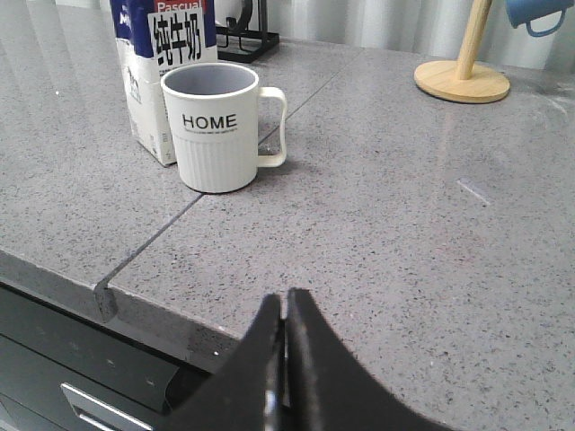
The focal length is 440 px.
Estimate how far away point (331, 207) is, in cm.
39.3
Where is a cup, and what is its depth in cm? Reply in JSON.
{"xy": [217, 126], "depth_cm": 36.5}
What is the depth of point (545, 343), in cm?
28.0
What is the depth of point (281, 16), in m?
0.820
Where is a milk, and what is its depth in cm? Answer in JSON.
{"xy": [160, 75], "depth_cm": 39.9}
